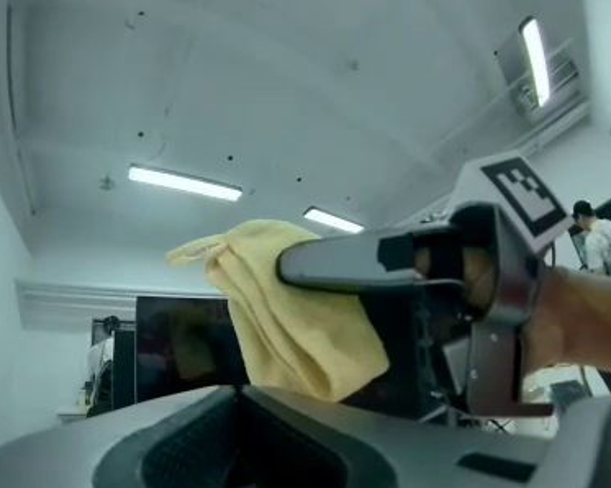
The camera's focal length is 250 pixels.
what is distance between the surface at (66, 69) and the surface at (117, 136)
(Unit: feet) Roughly is fine. Tell me briefly. Somewhere around 3ft.
Which is further into the scene, the surface at (195, 269) or the surface at (66, 69)? Answer in a sentence. The surface at (195, 269) is more distant.
Work out how far the surface at (189, 154) is from the camera's viewpoint. (Unit: feet) Roughly is fine. Answer in a sentence. The depth is 9ft.
